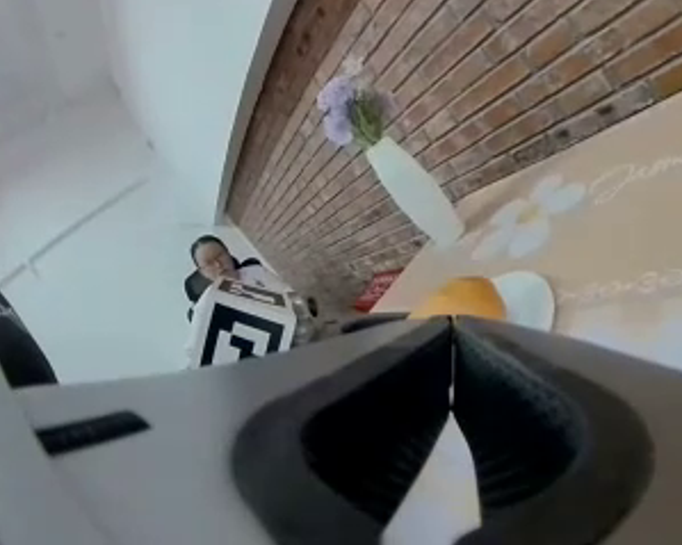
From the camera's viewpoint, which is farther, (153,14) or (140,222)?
(140,222)

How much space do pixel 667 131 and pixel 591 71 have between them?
0.919 ft

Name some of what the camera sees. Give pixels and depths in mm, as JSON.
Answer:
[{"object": "food", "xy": [459, 299], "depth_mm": 269}]

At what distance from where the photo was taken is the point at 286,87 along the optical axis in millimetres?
1181

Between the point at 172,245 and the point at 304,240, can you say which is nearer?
the point at 304,240

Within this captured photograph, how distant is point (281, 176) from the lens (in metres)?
1.732

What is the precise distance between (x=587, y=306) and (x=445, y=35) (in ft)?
2.130

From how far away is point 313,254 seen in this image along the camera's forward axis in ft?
7.168

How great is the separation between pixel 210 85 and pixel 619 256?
1.516 m

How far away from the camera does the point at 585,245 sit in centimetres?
27.8

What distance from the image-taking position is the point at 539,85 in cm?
52.6

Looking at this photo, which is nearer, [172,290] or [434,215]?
[434,215]

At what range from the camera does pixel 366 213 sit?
138.5 cm

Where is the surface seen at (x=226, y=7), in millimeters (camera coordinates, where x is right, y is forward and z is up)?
(-407, 872, 756)

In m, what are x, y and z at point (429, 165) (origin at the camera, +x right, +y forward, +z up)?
(0.247, 0.933, 0.300)

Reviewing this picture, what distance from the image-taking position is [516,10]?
444 millimetres

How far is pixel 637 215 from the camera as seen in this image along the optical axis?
0.234 meters

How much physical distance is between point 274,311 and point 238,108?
4.073 feet
